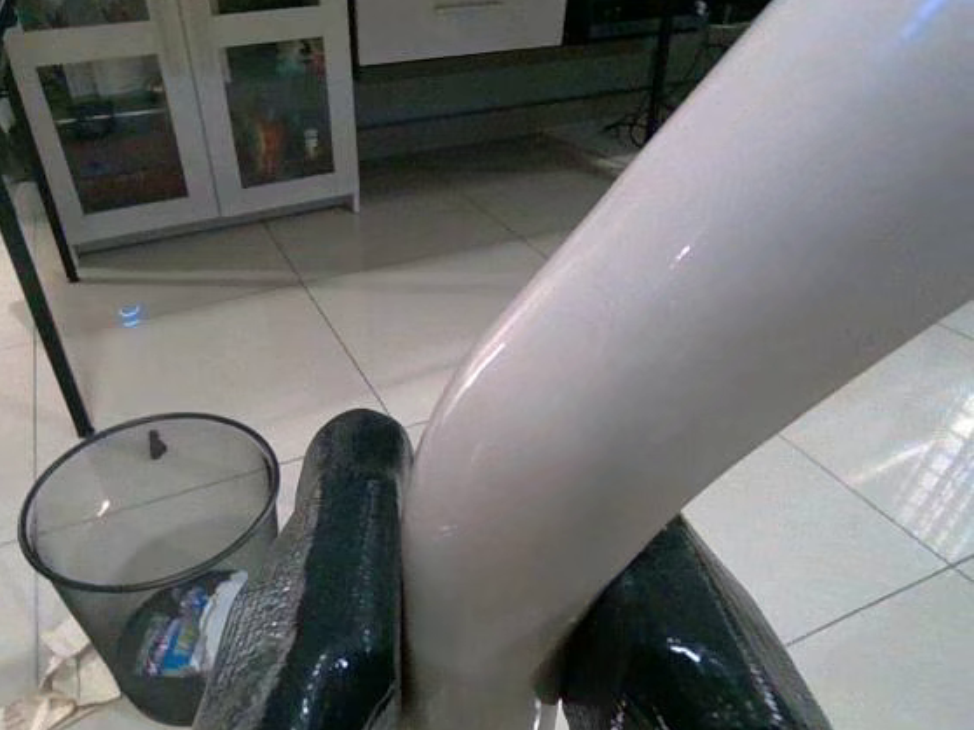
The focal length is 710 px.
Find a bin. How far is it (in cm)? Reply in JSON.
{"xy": [154, 512], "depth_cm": 80.6}
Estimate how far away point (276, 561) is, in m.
0.061
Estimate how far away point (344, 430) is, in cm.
7.6
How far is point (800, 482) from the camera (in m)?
0.936
